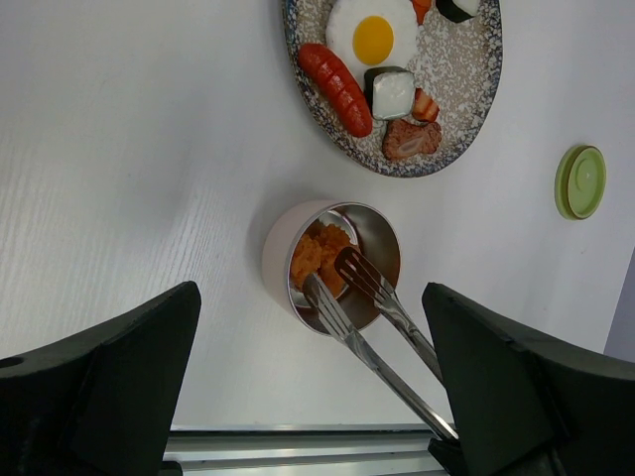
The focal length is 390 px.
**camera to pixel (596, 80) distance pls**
22.6 inches

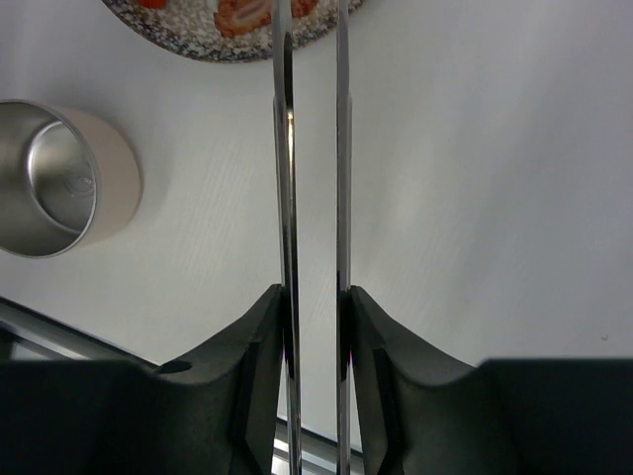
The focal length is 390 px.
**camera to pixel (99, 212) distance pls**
11.1 inches

